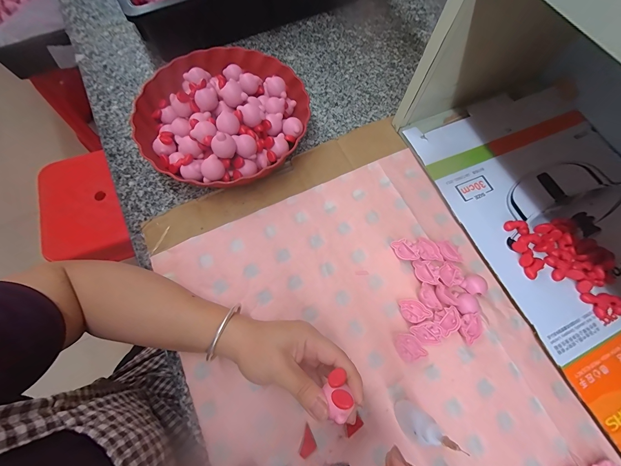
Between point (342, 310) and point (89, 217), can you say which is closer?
point (342, 310)

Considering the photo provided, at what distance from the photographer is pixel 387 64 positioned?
0.486m

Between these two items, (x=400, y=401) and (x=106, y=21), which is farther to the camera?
(x=106, y=21)

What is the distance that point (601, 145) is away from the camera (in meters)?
0.419

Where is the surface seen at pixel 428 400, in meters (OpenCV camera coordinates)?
(0.131, 0.186, 0.297)

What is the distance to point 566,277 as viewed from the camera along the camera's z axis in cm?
33.8

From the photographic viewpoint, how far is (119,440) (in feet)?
0.673

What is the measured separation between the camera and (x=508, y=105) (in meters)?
0.433

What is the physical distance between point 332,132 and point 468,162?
0.688 feet

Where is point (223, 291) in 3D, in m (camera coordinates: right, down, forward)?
(-0.108, 0.073, 0.331)

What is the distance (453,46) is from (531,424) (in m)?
0.431

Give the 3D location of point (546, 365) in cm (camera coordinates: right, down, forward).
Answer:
(27.2, 15.2, 30.8)

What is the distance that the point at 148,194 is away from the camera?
38.1cm

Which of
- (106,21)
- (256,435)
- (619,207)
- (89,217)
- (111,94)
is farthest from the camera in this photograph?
(89,217)

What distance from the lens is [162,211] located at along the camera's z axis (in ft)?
1.216

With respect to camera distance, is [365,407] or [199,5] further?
[199,5]

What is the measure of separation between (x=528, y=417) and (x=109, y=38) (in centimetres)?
85.1

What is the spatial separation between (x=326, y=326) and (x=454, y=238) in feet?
0.681

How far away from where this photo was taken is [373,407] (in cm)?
29.5

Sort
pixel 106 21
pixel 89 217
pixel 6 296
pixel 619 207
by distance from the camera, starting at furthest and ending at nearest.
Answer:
pixel 89 217 > pixel 106 21 > pixel 619 207 > pixel 6 296

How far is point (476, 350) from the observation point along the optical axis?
0.320m

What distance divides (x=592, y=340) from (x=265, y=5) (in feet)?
2.230

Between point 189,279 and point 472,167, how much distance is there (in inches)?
16.61
